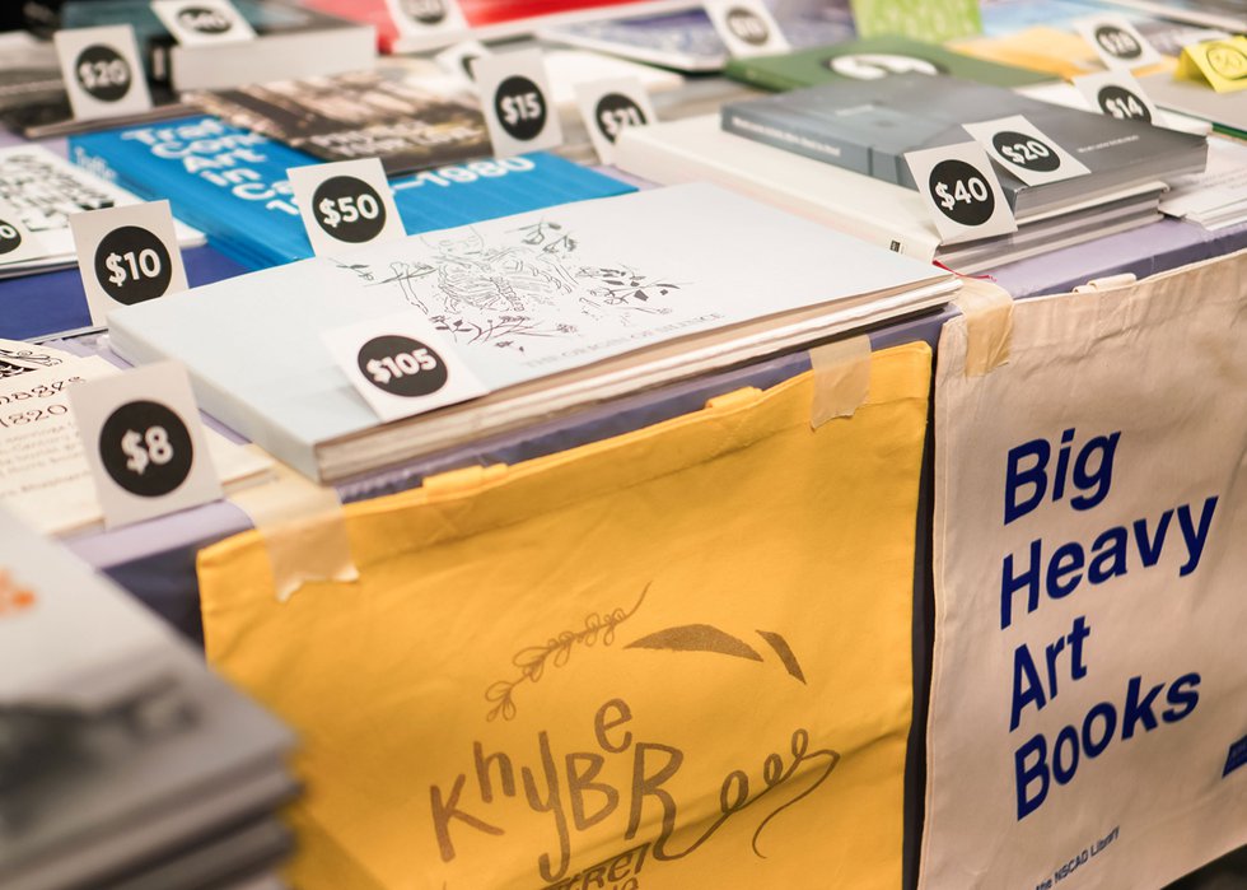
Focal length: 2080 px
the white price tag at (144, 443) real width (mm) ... 61
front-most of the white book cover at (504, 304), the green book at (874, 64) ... white book cover
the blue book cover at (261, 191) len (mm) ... 322
